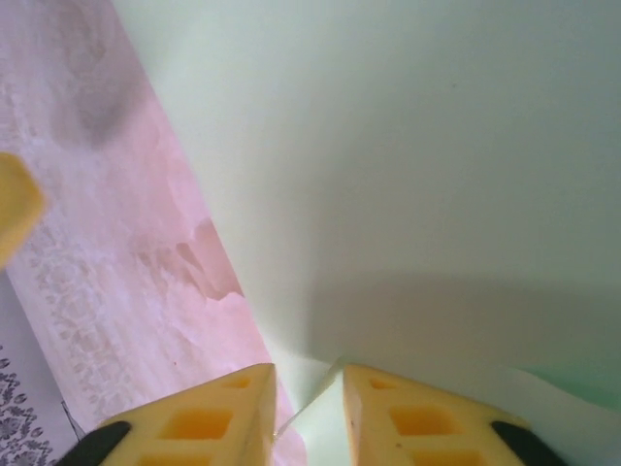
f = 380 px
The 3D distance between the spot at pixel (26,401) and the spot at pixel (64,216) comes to 0.474m.
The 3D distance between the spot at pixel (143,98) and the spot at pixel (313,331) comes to 0.085m.
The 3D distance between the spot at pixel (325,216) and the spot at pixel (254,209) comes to 0.023m.
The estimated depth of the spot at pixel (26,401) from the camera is 0.527m.
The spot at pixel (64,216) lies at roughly 0.211m from the camera.
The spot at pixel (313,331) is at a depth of 0.096m.
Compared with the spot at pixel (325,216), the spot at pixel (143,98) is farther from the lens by 0.033m.
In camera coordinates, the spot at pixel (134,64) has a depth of 0.111m.
